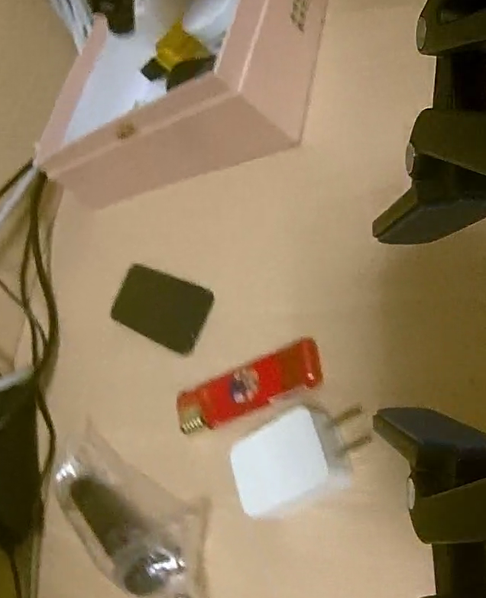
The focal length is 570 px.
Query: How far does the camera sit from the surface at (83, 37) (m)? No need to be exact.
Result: 0.50 m
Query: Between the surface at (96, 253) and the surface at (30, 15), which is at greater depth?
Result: the surface at (30, 15)
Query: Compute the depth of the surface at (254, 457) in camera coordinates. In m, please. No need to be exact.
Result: 0.23 m
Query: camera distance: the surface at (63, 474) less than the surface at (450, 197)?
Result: nope
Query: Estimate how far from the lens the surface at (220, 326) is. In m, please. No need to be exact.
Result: 0.30 m
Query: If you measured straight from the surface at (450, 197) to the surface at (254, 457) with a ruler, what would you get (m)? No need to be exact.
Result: 0.16 m
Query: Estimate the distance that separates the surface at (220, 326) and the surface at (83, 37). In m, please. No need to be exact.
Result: 0.36 m
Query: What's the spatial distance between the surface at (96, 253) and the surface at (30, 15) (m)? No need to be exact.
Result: 0.27 m
